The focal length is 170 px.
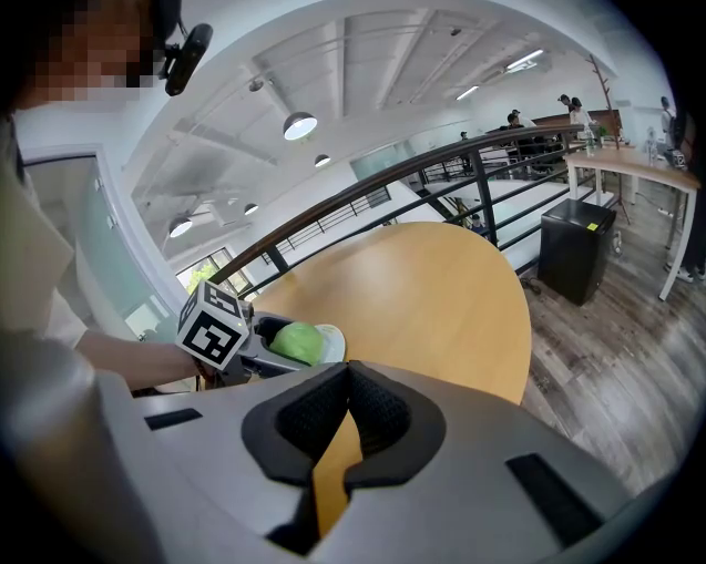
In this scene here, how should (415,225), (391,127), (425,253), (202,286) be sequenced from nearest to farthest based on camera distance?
(202,286) → (425,253) → (415,225) → (391,127)

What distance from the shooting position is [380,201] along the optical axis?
6306 millimetres

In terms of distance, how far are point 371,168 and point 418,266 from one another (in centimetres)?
736.4

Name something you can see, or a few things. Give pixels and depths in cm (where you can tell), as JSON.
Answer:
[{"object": "dish", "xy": [331, 345], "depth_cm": 27.6}, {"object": "cabbage", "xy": [295, 342], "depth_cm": 24.3}, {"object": "black cabinet", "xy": [574, 247]}]

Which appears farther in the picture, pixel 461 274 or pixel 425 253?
pixel 425 253

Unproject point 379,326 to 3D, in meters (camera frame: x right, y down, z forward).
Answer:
(0.045, 0.075, 0.275)

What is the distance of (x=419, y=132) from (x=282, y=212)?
6.70m

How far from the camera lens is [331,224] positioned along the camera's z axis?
21.264ft

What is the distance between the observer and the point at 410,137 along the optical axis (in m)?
5.47

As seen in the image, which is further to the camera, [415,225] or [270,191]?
[270,191]

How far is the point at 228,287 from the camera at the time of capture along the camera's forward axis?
209.25 inches

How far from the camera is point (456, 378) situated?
156 mm

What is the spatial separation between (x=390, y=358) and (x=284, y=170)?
280.82 inches

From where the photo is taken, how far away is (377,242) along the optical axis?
61.3cm

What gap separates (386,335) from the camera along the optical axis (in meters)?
0.25

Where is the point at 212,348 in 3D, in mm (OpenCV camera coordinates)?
(-165, 80, 156)

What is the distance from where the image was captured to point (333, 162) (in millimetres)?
5541

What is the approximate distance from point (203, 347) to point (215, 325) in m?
0.04
